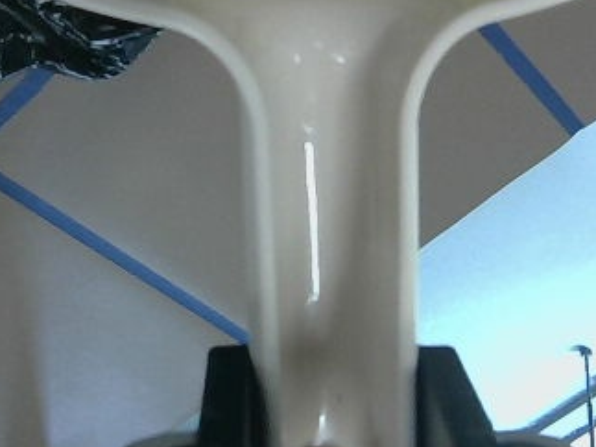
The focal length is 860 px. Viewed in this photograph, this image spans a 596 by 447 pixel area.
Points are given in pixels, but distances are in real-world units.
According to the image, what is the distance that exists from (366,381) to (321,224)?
0.092ft

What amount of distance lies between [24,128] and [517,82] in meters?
0.260

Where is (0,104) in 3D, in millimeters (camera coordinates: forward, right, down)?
(420, -147, -59)

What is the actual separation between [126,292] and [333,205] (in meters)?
0.379

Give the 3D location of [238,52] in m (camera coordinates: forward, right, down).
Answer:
(0.147, -0.010, -0.029)

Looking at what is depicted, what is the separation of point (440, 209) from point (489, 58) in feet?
0.328

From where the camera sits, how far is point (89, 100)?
1.403ft

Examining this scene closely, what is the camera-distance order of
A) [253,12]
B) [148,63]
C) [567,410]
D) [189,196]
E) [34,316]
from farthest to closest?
[567,410], [34,316], [189,196], [148,63], [253,12]

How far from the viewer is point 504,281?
167.8 centimetres

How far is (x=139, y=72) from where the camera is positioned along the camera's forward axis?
0.423 m

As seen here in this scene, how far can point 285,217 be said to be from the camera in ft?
0.486

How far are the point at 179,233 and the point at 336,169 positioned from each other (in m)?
0.348

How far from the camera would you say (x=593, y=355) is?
1872mm

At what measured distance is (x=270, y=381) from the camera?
14.9 cm

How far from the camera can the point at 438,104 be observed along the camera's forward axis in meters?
0.464

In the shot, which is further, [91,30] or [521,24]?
[521,24]

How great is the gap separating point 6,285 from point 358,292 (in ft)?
1.265

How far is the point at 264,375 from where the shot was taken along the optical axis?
0.149m

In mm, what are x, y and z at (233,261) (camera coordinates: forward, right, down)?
(509, -38, 22)

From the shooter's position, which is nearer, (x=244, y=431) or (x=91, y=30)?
(x=244, y=431)

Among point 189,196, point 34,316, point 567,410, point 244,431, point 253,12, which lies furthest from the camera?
point 567,410

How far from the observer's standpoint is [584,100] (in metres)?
0.481

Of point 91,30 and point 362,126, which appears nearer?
point 362,126
